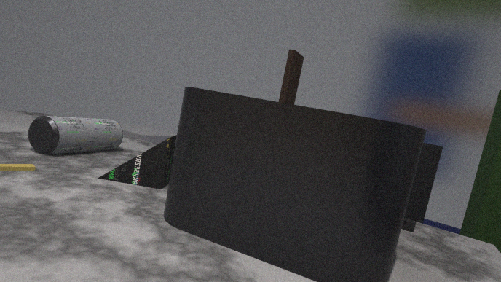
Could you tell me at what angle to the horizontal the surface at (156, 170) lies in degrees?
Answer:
90
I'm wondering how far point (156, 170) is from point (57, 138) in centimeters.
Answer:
16
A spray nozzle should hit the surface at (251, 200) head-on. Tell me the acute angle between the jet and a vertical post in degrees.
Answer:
90
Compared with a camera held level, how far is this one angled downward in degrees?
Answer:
5
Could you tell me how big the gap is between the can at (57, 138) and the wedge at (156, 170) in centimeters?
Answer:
7
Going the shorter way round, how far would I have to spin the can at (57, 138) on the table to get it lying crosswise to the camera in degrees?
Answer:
74
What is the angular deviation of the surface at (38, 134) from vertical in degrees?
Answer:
0
